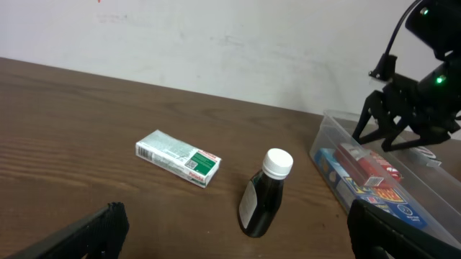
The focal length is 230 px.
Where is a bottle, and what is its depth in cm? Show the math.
Pixel: (261, 198)
Endpoints: (247, 185), (281, 199)
Span in pixels = sqrt((281 - 247)^2 + (199 - 185)^2) = 37 px
Real span: about 4.2 cm
Distance from the camera = focal length * real span / span in pixels = 230 * 4.2 / 37 = 26.1 cm
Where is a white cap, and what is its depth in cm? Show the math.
Pixel: (277, 162)
Endpoints: (270, 177), (284, 150)
Span in pixels = sqrt((284 - 270)^2 + (177 - 150)^2) = 30 px
Real span: about 3.4 cm
Distance from the camera = focal length * real span / span in pixels = 230 * 3.4 / 30 = 26.1 cm
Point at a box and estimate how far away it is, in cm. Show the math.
Pixel: (191, 162)
Endpoints: (143, 139), (214, 174)
Span in pixels = sqrt((214 - 143)^2 + (174 - 139)^2) = 79 px
Real span: about 12.1 cm
Distance from the camera = focal length * real span / span in pixels = 230 * 12.1 / 79 = 35.2 cm
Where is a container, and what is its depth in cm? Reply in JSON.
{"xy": [428, 188], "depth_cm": 35.9}
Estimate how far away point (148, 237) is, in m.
0.26
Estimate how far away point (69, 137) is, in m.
0.36
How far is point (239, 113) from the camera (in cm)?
57.2
